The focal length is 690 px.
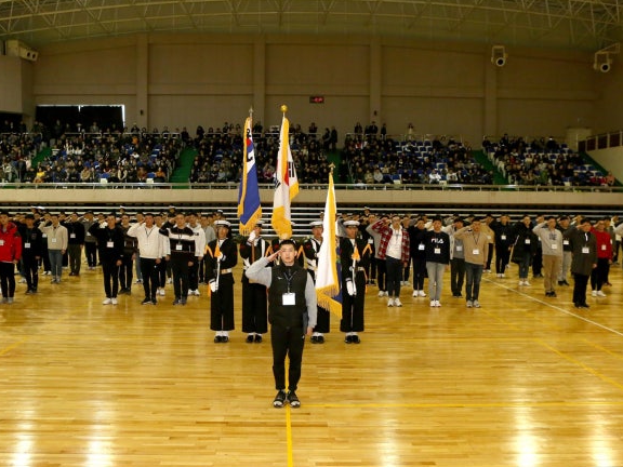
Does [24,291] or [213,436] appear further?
[24,291]

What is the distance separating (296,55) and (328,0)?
5667 mm

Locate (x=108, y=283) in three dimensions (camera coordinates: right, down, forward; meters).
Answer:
(-3.81, 0.94, 12.78)

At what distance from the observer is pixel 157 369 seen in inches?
317

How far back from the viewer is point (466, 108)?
1562 inches

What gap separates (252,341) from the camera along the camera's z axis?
31.3ft

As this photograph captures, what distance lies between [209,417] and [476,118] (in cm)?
3598

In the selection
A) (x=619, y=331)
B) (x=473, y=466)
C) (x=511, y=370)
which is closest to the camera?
(x=473, y=466)

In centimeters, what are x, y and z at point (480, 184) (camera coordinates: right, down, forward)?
(771, -225, 3162)

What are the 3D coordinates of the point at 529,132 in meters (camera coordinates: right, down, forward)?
(12.53, -5.83, 39.99)

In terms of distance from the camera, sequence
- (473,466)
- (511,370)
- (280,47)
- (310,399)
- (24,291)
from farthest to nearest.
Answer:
(280,47)
(24,291)
(511,370)
(310,399)
(473,466)

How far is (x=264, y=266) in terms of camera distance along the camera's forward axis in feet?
22.3

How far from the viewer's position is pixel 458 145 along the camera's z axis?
36.0 m

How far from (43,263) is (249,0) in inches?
788

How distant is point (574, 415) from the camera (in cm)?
654

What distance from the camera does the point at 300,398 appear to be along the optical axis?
22.8ft

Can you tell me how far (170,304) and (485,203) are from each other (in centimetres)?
2124

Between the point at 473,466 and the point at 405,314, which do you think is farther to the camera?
the point at 405,314

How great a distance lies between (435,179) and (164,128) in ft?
52.3

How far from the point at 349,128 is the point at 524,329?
29.5 metres

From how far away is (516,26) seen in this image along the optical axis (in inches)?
1431

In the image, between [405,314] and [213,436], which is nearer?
[213,436]

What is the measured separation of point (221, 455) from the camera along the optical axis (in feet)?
17.7
